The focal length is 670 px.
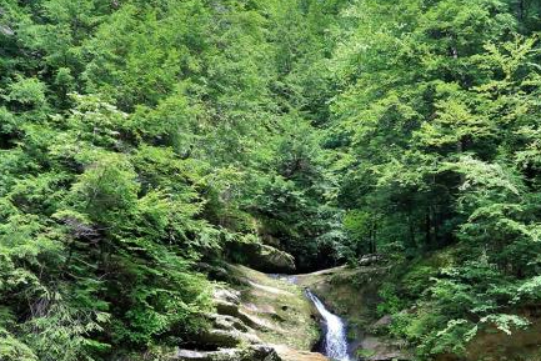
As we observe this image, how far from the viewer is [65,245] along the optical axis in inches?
490

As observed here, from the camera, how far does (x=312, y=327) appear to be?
1621cm

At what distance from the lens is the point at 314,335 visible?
52.5 feet

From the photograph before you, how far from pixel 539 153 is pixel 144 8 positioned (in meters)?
11.4

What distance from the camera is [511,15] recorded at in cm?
1732

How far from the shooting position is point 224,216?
17.4 metres

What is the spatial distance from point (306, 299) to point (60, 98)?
7355mm

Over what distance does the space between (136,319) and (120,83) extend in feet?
19.1

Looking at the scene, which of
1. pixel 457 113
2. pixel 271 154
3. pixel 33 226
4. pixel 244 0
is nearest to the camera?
pixel 33 226

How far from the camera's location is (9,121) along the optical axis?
13874mm

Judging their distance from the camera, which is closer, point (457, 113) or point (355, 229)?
point (457, 113)

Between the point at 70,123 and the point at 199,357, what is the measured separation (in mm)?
4875

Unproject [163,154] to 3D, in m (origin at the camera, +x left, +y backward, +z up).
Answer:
(2.01, -13.60, 0.47)

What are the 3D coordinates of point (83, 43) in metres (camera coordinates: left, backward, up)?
(4.03, -16.12, 2.97)

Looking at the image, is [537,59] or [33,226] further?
[537,59]

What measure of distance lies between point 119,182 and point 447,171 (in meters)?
8.02

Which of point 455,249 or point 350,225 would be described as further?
point 350,225

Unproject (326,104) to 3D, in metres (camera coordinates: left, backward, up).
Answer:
(-1.91, -22.37, 2.47)

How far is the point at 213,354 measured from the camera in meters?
12.4

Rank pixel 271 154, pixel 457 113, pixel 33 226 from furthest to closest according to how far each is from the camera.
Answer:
1. pixel 271 154
2. pixel 457 113
3. pixel 33 226

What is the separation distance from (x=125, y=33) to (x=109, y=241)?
590 centimetres

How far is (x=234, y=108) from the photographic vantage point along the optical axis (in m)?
17.9

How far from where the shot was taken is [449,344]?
44.1ft
